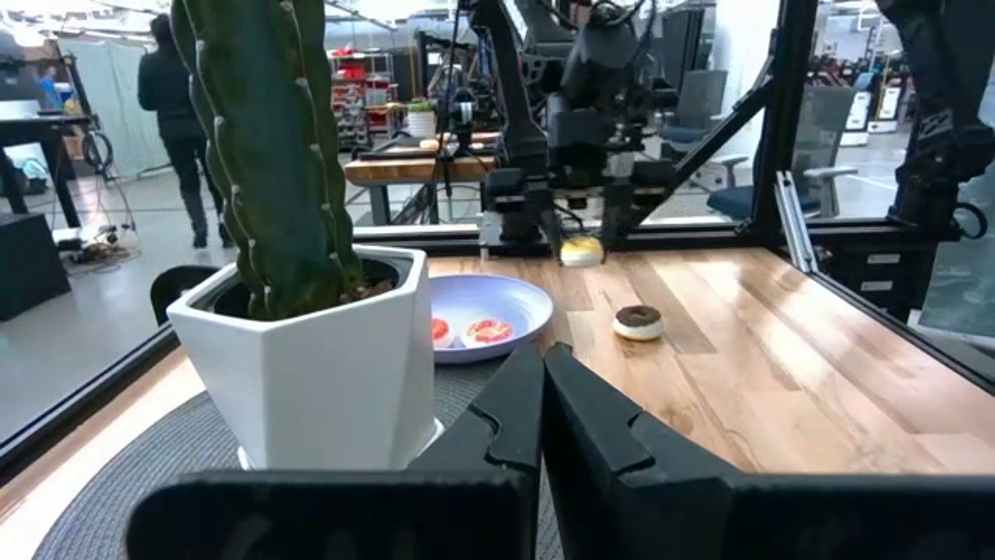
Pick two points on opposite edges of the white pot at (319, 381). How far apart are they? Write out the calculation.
Physical span ~ 12.3 cm
Edge pixels: (200, 373), (431, 353)
Span in the image = sqrt((431 - 200)**2 + (373 - 353)**2) = 232 px
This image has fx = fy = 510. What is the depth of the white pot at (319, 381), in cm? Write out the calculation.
Depth = focal length * physical span / span in the image = 510 * 12.3 / 232 = 27.0 cm
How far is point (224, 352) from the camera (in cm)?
24.3
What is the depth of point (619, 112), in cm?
48.0
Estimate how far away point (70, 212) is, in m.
3.04
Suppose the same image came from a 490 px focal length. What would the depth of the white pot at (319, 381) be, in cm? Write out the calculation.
Depth = focal length * physical span / span in the image = 490 * 12.3 / 232 = 26.0 cm
